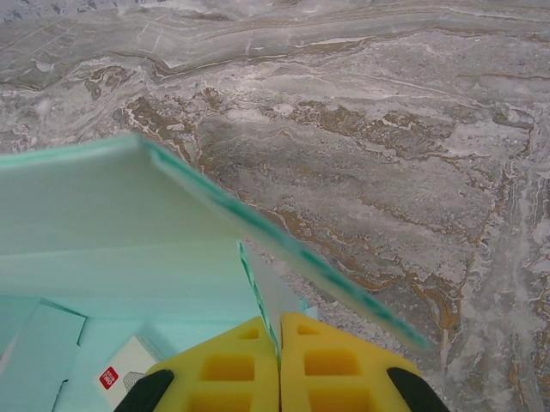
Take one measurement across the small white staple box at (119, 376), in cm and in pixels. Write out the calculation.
Real span ≈ 3.4 cm
Opposite edges: (103, 394), (146, 347)
Span in the image = √((146 − 103)² + (394 − 347)²) = 64 px
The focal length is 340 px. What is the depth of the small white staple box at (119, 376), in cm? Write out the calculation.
Distance = focal length × real span / span in the image = 340 × 3.4 / 64 = 18.1 cm
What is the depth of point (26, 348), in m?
0.17
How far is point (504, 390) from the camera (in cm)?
16.0
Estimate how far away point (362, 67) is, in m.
0.29
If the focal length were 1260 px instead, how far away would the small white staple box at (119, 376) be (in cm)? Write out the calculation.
Distance = focal length × real span / span in the image = 1260 × 3.4 / 64 = 66.9 cm
